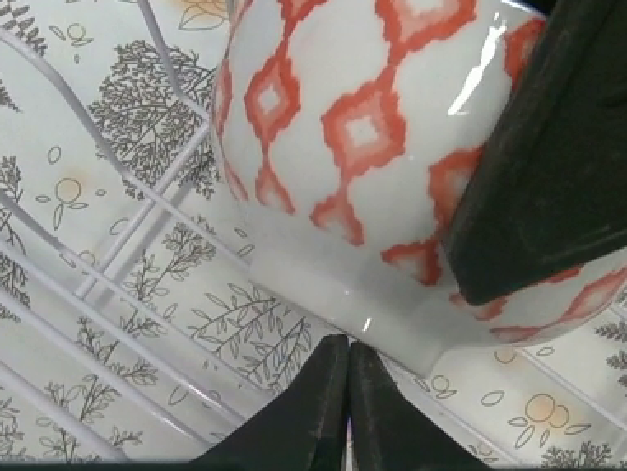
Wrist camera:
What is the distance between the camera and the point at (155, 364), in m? about 0.231 metres
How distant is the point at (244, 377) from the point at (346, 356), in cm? about 10.9 centimetres
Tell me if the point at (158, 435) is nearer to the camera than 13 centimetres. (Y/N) N
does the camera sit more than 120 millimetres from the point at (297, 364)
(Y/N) Y
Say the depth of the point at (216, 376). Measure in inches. about 9.1 inches
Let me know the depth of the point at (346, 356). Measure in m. about 0.128 metres
